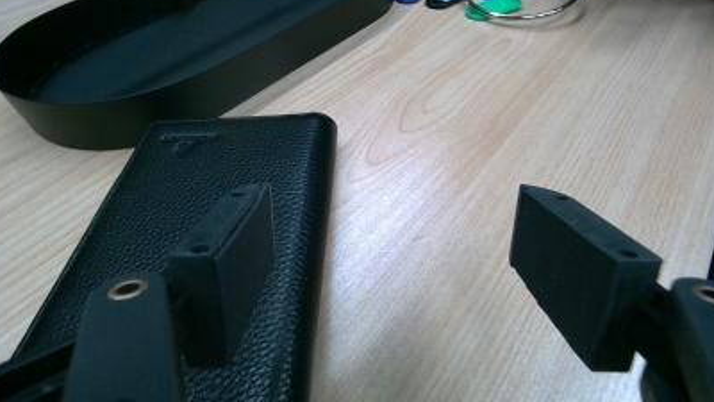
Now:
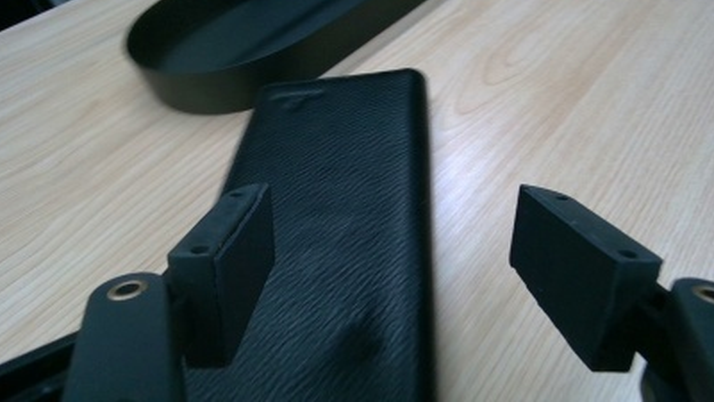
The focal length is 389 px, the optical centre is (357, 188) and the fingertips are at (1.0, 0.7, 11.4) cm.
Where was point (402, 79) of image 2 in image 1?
[309, 123]
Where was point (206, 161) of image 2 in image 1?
[76, 208]
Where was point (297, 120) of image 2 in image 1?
[185, 165]
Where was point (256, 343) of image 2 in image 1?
out of view
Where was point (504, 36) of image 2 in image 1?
[425, 80]
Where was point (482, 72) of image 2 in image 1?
[399, 117]
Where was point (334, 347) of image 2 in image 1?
out of view
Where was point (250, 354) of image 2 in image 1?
out of view
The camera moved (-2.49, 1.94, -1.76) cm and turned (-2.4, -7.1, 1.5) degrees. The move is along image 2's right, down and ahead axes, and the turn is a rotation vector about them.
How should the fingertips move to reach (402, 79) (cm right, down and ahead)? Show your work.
In image 1: (309, 123)
Lens distortion: small
Corrected for the turn = (309, 123) rotated by (2.4, 7.1, -1.5) degrees = (355, 107)
Shift in x = 355 − 402 = -47 px
Pixels from centre = 355 − 357 = -2 px
Depth = (focal length × move right − pixels from centre × move ahead) / shift = (389 × (-2.49) − (-2) × (-1.76)) / (-47) = (-968.61 − 3.52) / (-47) = -972.13 / (-47) = 20.7 cm
Right of the camera = (x − centre x) × depth / focal length = (402 − 357) × 20.7 / 389 = 2.4 cm
Down from the camera = (y − centre y) × depth / focal length = (79 − 188) × 20.7 / 389 = -5.8 cm
From the fingertips = (right, down, depth) − fingertips = (2.4, -5.8, 20.7) − (1.0, 0.7, 11.4) = (1.4, -6.5, 9.3) cm
Between the fingers? no
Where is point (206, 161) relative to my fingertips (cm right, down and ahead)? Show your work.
In image 1: (76, 208)
Lens distortion: small
Corrected for the turn = (76, 208) rotated by (2.4, 7.1, -1.5) degrees = (144, 197)
Shift in x = 144 − 206 = -62 px
Pixels from centre = 144 − 357 = -213 px
Depth = (focal length × move right − pixels from centre × move ahead) / shift = (389 × (-2.49) − (-213) × (-1.76)) / (-62) = (-968.61 − 374.88) / (-62) = -1343.49 / (-62) = 21.7 cm
Right of the camera = (x − centre x) × depth / focal length = (206 − 357) × 21.7 / 389 = -8.4 cm
Down from the camera = (y − centre y) × depth / focal length = (161 − 188) × 21.7 / 389 = -1.5 cm
From the fingertips = (right, down, depth) − fingertips = (-8.4, -1.5, 21.7) − (1.0, 0.7, 11.4) = (-9.4, -2.2, 10.3) cm
Between the fingers? no
